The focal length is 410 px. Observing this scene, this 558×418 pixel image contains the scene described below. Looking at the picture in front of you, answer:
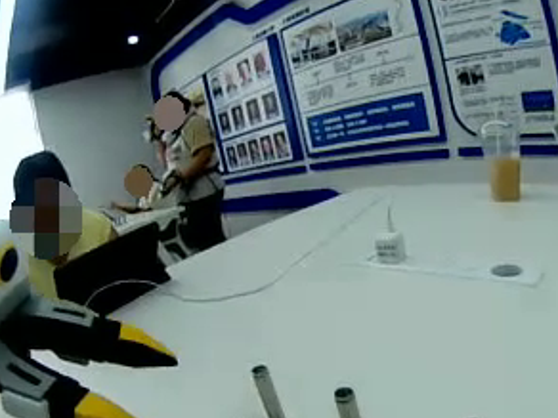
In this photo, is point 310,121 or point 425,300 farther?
point 310,121

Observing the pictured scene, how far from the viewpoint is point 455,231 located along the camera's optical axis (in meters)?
0.635

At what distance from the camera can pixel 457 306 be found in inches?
14.90

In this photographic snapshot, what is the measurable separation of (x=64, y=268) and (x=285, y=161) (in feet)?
9.340

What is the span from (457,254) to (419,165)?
2040 mm

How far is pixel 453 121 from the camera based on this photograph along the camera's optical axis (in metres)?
2.164

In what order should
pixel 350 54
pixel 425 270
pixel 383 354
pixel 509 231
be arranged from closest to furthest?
pixel 383 354 → pixel 425 270 → pixel 509 231 → pixel 350 54

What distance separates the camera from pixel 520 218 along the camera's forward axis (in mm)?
629

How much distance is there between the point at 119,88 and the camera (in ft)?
15.644

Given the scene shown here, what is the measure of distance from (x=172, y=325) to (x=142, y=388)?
0.158 m

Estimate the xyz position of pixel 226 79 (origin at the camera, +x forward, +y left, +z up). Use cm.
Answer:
(367.4, 51.8, 124.3)

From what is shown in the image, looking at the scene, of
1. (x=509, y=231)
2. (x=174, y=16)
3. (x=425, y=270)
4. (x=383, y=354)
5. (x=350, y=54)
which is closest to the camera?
(x=383, y=354)

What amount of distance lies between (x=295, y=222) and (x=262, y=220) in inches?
114.21

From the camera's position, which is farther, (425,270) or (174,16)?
(174,16)

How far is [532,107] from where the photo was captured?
5.826ft

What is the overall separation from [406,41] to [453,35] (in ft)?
1.054

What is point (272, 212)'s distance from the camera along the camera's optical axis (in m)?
3.746

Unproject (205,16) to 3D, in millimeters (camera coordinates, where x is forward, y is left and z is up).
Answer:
(3655, 776, 1945)

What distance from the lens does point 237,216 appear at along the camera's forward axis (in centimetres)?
420.9

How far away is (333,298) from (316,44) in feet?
8.665

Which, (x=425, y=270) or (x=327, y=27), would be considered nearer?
(x=425, y=270)

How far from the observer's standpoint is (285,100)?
3165 mm

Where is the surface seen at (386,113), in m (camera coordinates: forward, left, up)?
(2.512, -0.674, 0.642)
